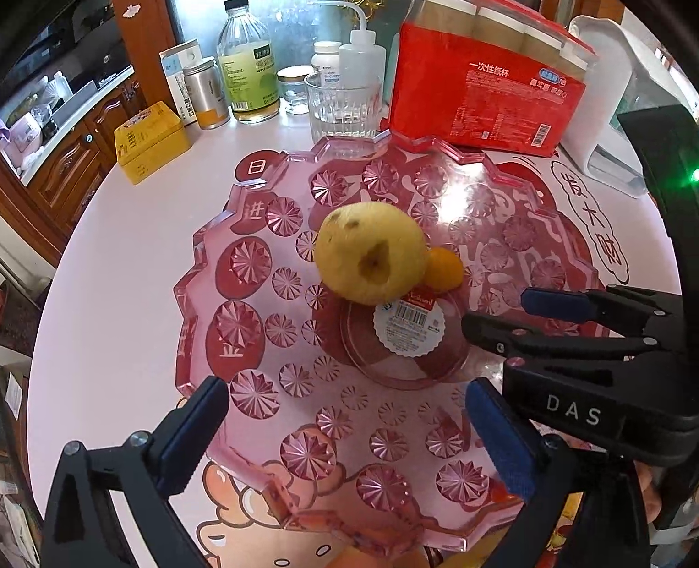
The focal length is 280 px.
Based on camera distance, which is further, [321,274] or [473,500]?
[321,274]

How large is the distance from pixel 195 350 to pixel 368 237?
0.373 feet

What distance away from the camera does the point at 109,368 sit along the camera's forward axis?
0.177m

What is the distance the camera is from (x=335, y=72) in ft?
0.988

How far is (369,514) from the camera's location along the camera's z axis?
3.69 inches

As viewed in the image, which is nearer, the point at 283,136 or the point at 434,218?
the point at 434,218

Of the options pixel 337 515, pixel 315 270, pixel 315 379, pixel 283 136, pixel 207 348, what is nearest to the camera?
pixel 337 515

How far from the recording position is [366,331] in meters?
0.198

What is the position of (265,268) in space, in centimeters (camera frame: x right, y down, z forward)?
(-5.6, -1.1, 18.3)

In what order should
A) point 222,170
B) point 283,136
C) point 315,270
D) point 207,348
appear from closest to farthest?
point 207,348, point 315,270, point 222,170, point 283,136

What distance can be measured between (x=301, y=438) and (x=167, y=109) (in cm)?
48.0

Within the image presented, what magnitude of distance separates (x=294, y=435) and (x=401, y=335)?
0.335 ft

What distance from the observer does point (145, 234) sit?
24.8cm

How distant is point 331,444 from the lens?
5.20 inches

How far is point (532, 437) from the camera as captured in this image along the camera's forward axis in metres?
0.063

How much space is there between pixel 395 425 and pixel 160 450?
13.4cm

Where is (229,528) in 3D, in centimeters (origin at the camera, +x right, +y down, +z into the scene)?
(-8.3, 16.9, 12.7)

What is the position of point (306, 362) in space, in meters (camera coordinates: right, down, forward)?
(-0.028, 0.050, 0.173)

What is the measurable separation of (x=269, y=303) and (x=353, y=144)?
13.8 cm

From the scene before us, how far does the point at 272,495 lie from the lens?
9.2cm

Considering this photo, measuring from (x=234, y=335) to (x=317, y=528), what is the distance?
111 millimetres

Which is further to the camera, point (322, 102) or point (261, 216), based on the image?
point (322, 102)

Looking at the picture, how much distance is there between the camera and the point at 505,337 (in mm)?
115
